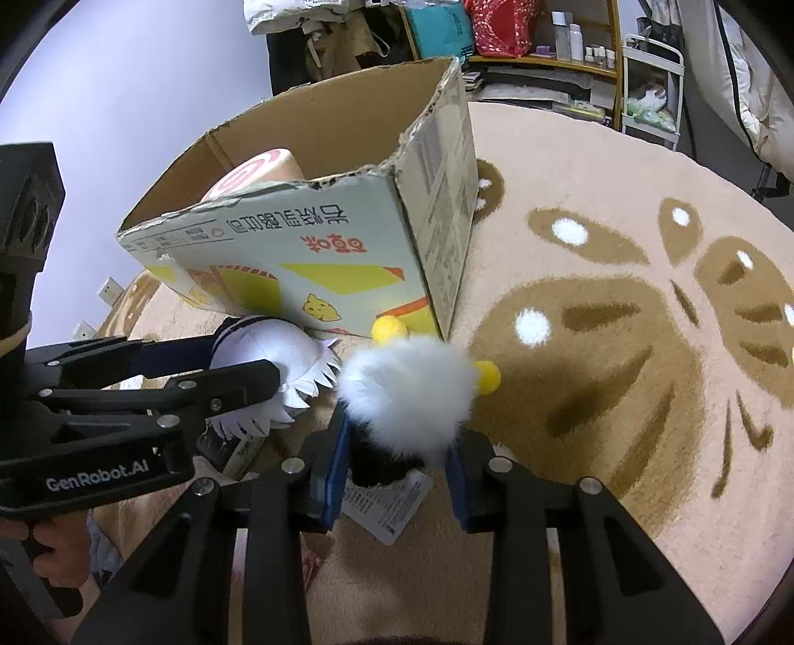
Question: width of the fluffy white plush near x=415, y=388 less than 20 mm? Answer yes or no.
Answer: no

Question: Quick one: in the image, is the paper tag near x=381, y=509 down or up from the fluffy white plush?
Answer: down

